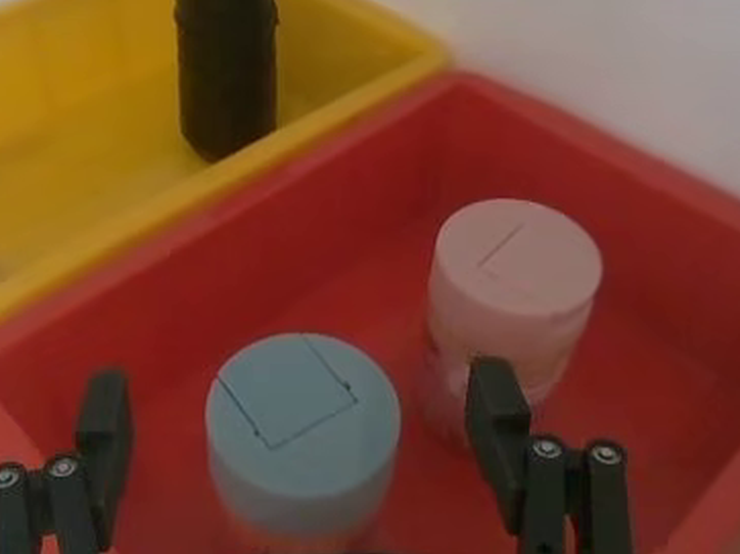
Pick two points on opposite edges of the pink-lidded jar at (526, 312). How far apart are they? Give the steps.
Real size ≈ 4.7 cm
Edges: (428, 312), (589, 312)
Size in the image = 589 - 428 = 161 px
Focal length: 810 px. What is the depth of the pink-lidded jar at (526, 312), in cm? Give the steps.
Distance = focal length × real size / size in the image = 810 × 4.7 / 161 = 23.6 cm
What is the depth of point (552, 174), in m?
0.312
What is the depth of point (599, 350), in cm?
30.5
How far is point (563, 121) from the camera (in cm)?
30.9
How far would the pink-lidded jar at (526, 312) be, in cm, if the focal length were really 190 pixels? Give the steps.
Distance = focal length × real size / size in the image = 190 × 4.7 / 161 = 5.5 cm
